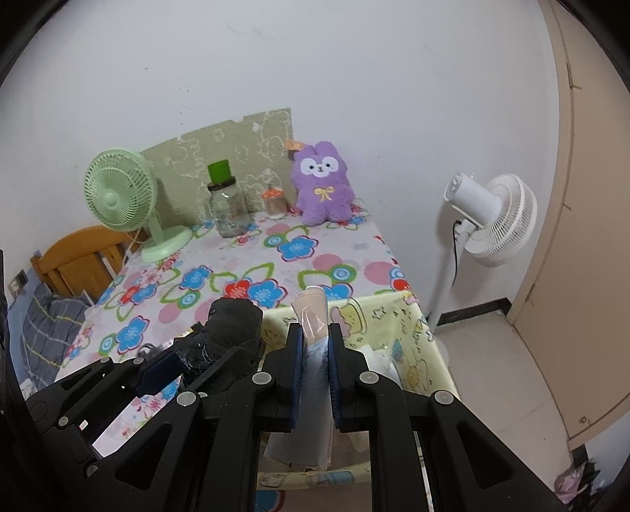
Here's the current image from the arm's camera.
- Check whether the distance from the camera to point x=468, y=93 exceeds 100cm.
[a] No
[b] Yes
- a
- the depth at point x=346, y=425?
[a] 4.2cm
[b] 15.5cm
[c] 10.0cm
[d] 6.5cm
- d
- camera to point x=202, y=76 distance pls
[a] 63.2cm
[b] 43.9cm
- b
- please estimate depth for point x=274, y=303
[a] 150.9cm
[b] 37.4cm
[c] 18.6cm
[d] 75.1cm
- b
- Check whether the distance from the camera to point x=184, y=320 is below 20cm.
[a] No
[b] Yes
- a
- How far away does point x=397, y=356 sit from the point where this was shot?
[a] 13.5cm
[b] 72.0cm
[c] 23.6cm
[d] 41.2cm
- c
